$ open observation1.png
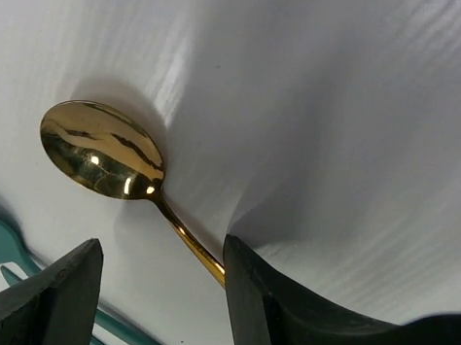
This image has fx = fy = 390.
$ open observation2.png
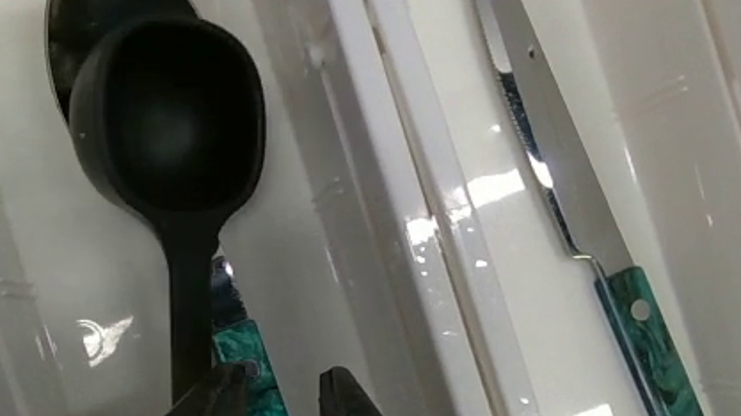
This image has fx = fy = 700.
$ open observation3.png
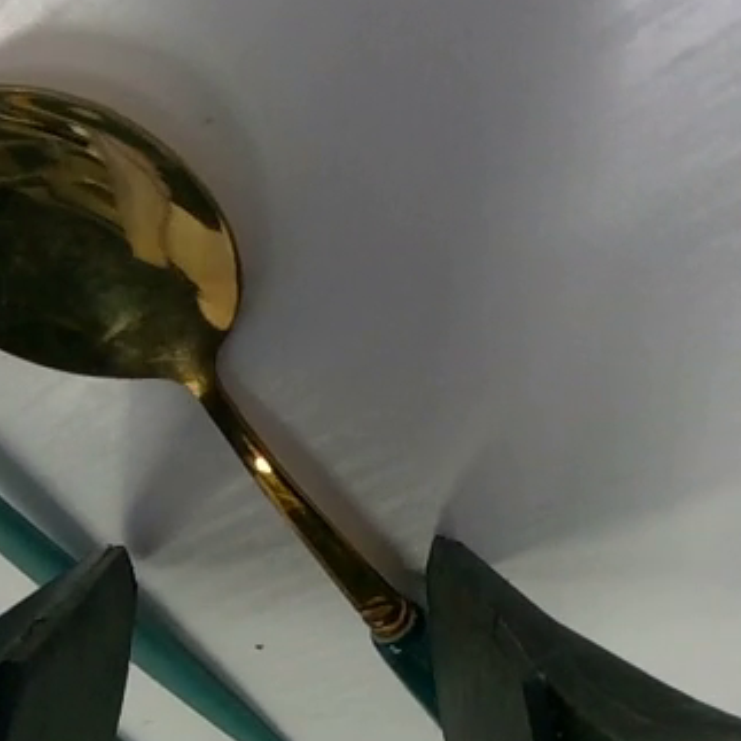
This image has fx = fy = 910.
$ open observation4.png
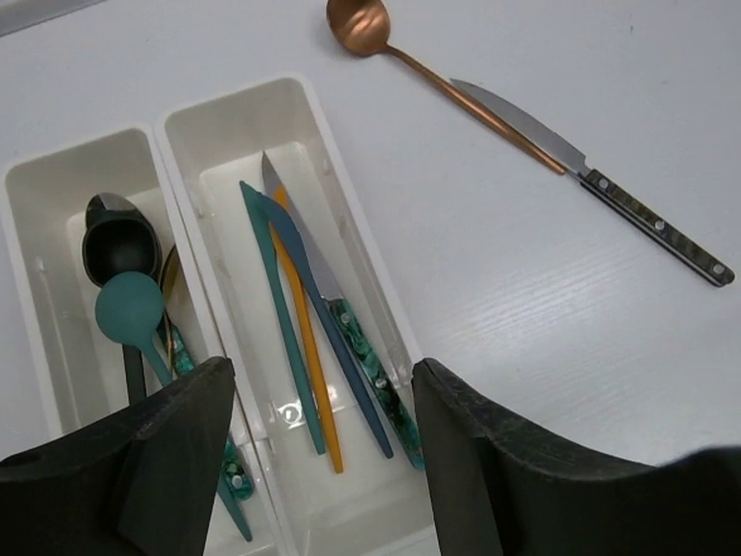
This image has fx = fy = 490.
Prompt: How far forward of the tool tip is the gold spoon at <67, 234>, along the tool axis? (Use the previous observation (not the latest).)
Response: 1.1 cm.

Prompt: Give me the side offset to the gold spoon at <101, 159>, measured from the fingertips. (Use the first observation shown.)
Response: 2.0 cm left.

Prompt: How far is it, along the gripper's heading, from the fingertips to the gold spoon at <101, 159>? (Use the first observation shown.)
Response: 1.1 cm.

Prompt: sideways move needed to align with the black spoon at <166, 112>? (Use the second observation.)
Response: 2.5 cm left.

